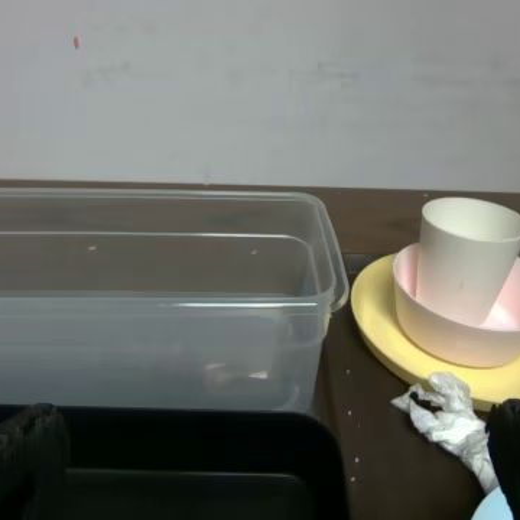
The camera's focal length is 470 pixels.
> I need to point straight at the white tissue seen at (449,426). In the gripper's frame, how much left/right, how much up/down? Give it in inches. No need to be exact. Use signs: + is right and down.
(4, 5)
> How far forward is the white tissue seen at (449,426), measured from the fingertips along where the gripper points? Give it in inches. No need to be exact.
5
